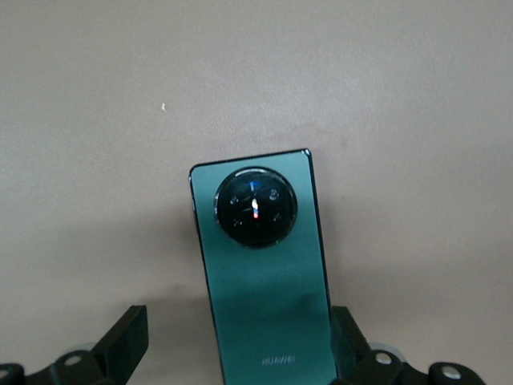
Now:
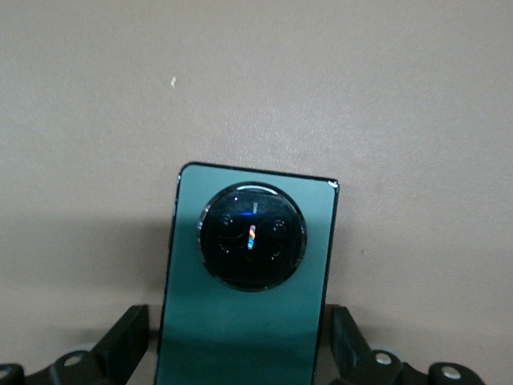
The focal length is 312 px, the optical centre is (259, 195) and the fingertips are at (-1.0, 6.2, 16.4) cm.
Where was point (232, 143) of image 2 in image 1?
[221, 141]
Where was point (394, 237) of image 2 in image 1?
[365, 180]
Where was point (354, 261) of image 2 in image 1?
[338, 206]
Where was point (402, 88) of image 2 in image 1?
[343, 60]
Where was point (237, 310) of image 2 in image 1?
[260, 263]
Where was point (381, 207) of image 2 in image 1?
[349, 159]
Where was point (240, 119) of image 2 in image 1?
[223, 121]
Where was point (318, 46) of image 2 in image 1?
[268, 46]
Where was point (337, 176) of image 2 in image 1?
[308, 144]
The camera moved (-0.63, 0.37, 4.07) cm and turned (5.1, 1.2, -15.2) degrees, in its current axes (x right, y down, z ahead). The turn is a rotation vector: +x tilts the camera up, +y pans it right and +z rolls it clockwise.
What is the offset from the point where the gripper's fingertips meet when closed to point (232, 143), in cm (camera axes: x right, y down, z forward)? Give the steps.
Match in image 1: (221, 141)
Lens distortion: small
Corrected for the turn = (221, 141) rotated by (-5.1, -1.2, 15.2) degrees = (227, 160)
Shift in y = 160 - 143 = 17 px
Pixels from centre = 160 - 195 = -35 px
Depth = (focal length * move down - pixels from centre * move ahead) / shift = (312 * 0.37 - (-35) * 4.07) / 17 = (115.44 - (-142.45)) / 17 = 257.89 / 17 = 15.2 cm
Right of the camera = (x - centre x) * depth / focal length = (232 - 259) * 15.2 / 312 = -1.3 cm
Down from the camera = (y - centre y) * depth / focal length = (143 - 195) * 15.2 / 312 = -2.5 cm
Offset = (right, down, depth) - fingertips = (-1.3, -2.5, 15.2) - (-1.0, 6.2, 16.4) = (-0.3, -8.7, -1.2) cm
Would closing now pinch that exact spot? no
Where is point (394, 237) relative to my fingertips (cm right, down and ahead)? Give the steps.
Match in image 1: (365, 180)
Lens distortion: small
Corrected for the turn = (365, 180) rotated by (-5.1, -1.2, 15.2) degrees = (355, 235)
Shift in x = 355 - 394 = -39 px
Pixels from centre = 355 - 259 = 96 px
Depth = (focal length * move right - pixels from centre * move ahead) / shift = (312 * (-0.63) - 96 * 4.07) / (-39) = (-196.56 - 390.72) / (-39) = -587.28 / (-39) = 15.1 cm
Right of the camera = (x - centre x) * depth / focal length = (394 - 259) * 15.1 / 312 = 6.5 cm
Down from the camera = (y - centre y) * depth / focal length = (237 - 195) * 15.1 / 312 = 2.0 cm
Offset = (right, down, depth) - fingertips = (6.5, 2.0, 15.1) - (-1.0, 6.2, 16.4) = (7.5, -4.2, -1.3) cm
Would closing now pinch that exact spot? no
